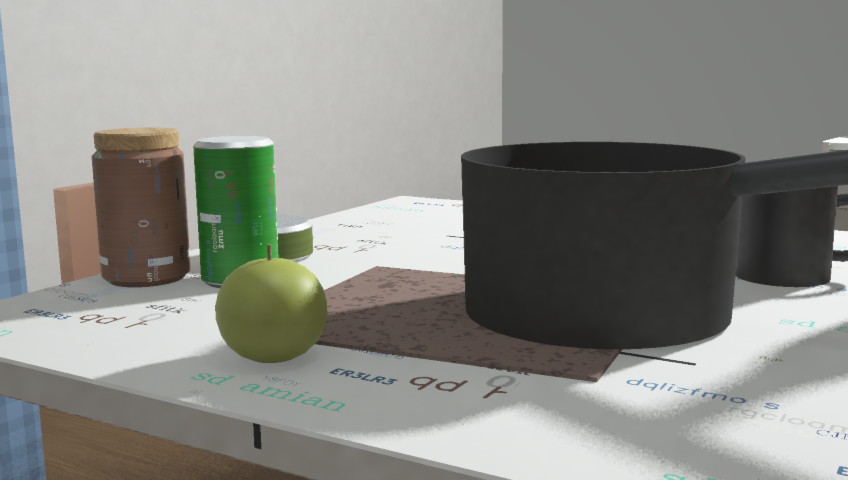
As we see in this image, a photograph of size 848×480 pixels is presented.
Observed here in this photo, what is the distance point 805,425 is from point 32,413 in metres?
1.71

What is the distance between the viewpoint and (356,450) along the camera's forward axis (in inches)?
18.69

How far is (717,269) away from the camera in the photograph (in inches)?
24.55

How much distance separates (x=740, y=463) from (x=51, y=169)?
3643mm

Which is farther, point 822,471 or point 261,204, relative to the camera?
point 261,204

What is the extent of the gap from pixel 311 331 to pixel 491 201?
14.9 centimetres

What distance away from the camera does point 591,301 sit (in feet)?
1.98

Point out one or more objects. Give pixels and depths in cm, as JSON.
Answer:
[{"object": "pot", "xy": [613, 237], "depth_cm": 59.2}]

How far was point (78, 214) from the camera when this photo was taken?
3.08 meters

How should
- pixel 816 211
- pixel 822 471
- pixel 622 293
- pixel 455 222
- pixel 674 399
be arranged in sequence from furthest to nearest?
pixel 455 222
pixel 816 211
pixel 622 293
pixel 674 399
pixel 822 471

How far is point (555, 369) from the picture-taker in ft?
1.88

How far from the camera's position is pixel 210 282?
31.01 inches

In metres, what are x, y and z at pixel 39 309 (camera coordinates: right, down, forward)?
(-0.297, 0.054, 0.730)

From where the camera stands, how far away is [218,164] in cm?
76.2

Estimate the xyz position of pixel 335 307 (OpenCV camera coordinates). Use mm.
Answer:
(-67, 51, 715)

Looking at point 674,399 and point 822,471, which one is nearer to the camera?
point 822,471

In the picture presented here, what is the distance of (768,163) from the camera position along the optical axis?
0.61m

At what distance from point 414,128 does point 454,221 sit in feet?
14.16
